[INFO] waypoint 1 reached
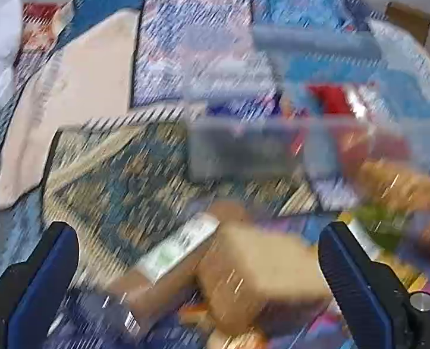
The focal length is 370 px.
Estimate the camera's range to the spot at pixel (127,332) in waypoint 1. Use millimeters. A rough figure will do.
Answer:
209 mm.
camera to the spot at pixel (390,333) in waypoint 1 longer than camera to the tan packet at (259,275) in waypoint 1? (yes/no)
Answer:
No.
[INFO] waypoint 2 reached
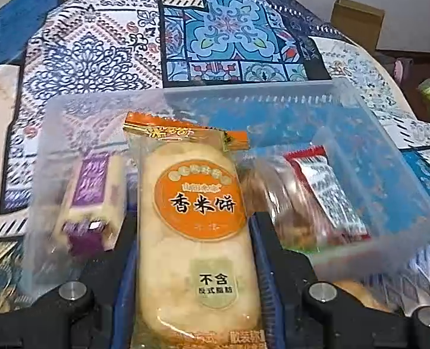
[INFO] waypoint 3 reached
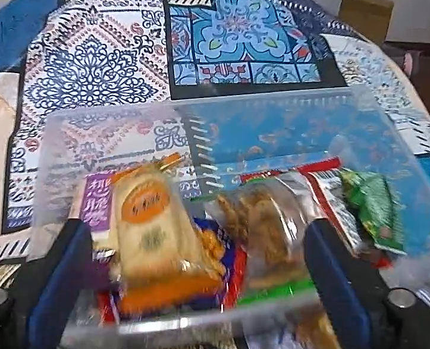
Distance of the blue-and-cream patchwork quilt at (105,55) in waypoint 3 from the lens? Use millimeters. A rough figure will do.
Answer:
386 mm.
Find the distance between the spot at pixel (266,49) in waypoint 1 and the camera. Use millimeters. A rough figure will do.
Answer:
461 mm.
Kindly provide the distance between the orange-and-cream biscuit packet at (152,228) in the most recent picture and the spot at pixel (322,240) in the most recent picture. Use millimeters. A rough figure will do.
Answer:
106 mm.
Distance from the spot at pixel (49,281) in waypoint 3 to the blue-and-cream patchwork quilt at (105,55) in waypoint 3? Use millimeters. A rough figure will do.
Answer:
353 mm.
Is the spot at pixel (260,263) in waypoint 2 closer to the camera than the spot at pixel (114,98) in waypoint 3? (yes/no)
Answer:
Yes.
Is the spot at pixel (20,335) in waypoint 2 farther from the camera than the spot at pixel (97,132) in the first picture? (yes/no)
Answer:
No.
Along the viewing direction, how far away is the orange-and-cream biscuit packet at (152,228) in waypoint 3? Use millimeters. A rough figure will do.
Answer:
189 mm.
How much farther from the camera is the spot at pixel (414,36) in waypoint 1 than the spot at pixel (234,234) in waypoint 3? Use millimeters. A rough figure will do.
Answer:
1004 mm.
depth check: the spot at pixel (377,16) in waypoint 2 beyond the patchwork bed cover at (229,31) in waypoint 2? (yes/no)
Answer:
Yes.
